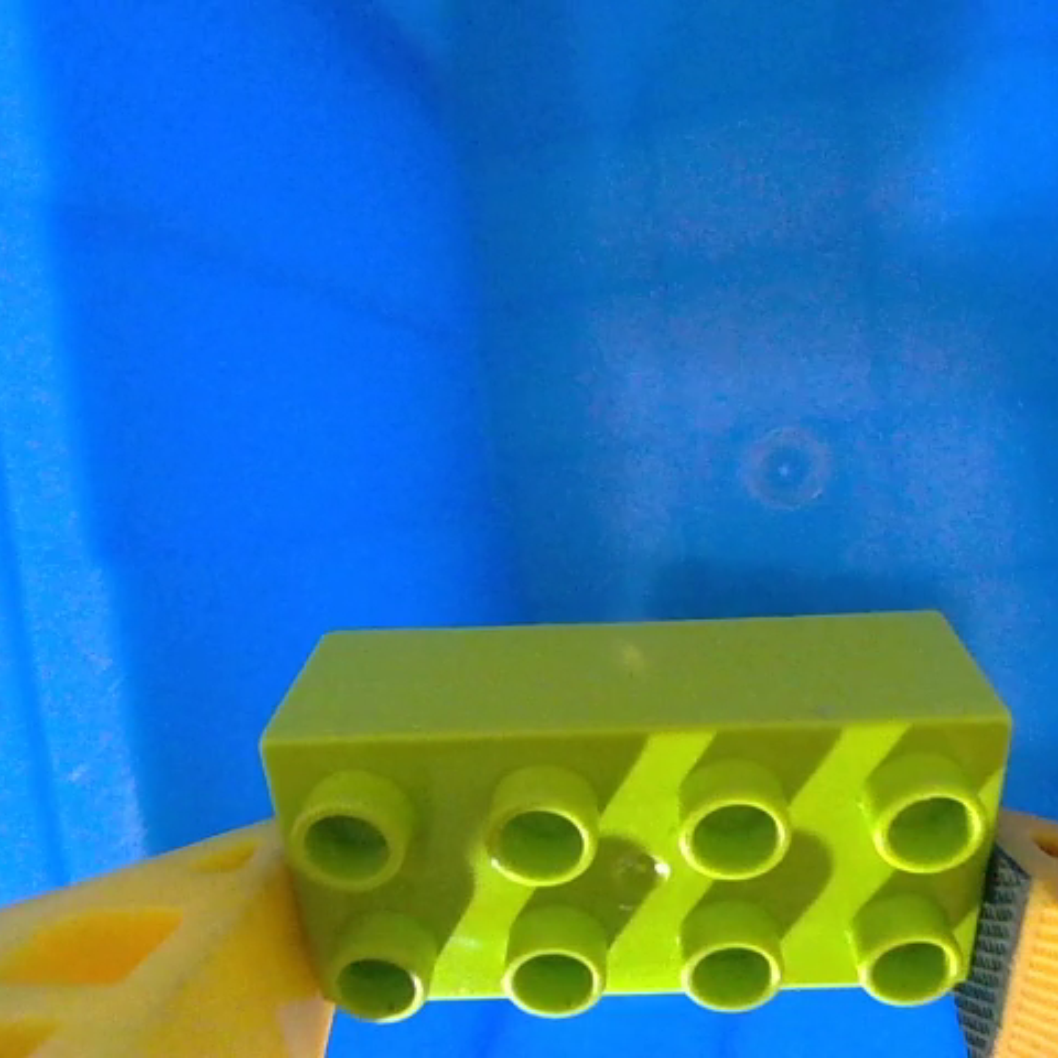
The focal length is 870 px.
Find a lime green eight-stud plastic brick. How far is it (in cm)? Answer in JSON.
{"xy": [549, 816], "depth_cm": 7.5}
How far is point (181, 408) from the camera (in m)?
0.104
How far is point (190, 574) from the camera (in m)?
0.102
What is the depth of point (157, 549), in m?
0.097
